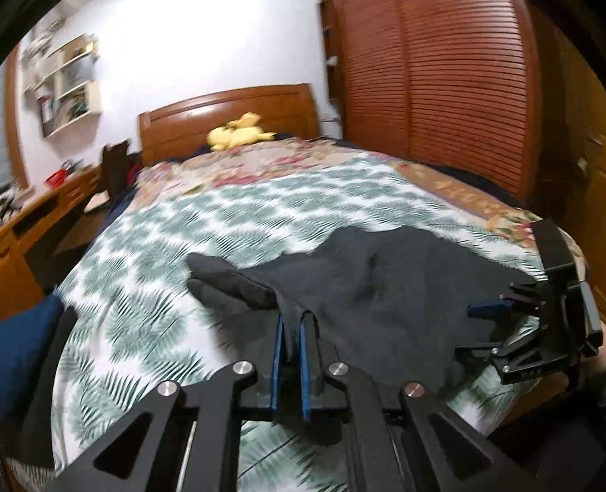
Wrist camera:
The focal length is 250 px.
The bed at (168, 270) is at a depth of 47.2cm.
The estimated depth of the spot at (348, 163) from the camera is 104.4cm.
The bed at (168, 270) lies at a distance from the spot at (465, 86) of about 119.7cm.
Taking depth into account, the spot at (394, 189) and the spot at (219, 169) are 102.1cm apart.
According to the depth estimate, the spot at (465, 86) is 66.7cm from the camera.
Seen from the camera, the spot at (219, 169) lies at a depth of 134.9cm.
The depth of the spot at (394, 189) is 77.0cm.
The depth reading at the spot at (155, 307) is 37.1cm.
